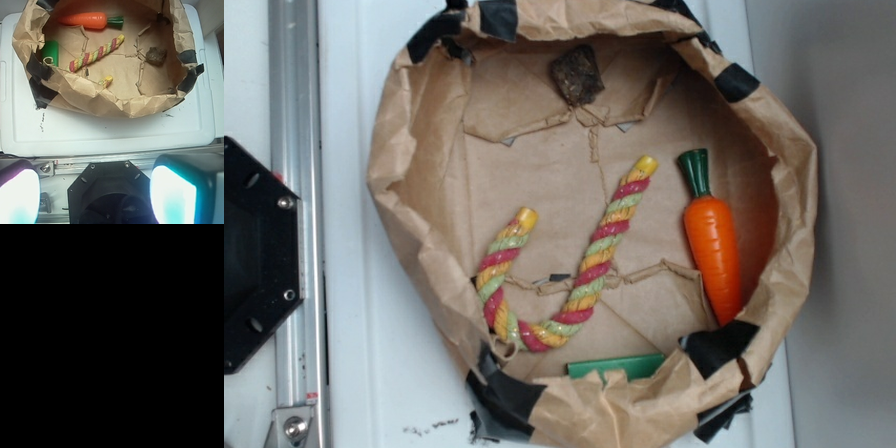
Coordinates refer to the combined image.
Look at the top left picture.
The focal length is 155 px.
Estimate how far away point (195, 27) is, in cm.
28.7
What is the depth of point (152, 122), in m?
0.282
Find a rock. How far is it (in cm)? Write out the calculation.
Pixel: (156, 54)
Edge pixels: (146, 52), (165, 59)
Size in the image = sqrt((165 - 146)^2 + (59 - 52)^2) = 20 px
Real size ≈ 3.6 cm
Distance = focal length * real size / size in the image = 155 * 3.6 / 20 = 27.9 cm
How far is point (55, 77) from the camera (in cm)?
19.0
